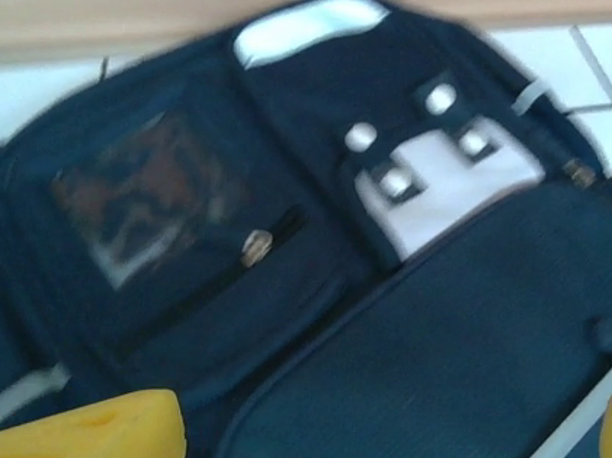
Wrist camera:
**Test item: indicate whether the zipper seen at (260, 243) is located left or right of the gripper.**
left

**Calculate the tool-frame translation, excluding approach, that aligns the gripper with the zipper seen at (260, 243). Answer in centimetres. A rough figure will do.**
left by 7 cm / down by 7 cm

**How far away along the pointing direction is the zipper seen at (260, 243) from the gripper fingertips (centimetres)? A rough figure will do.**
18 cm

